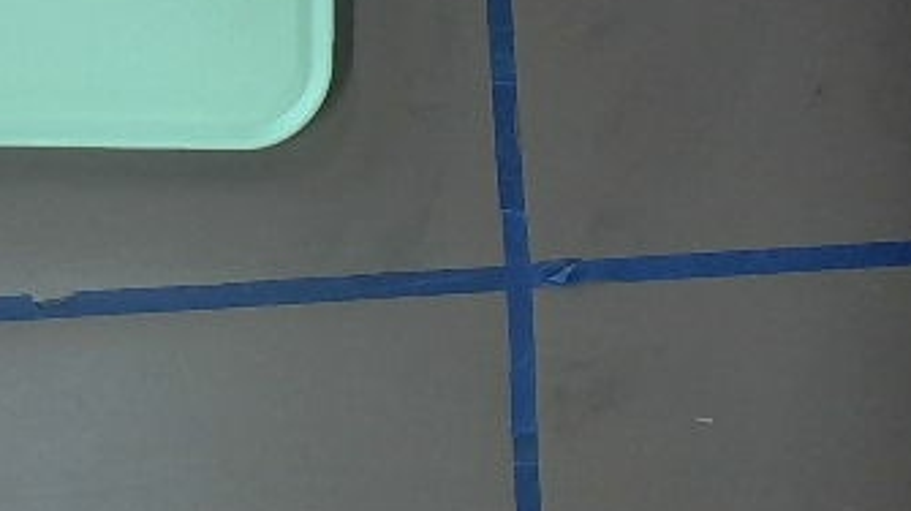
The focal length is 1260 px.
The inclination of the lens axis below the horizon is 86 deg.
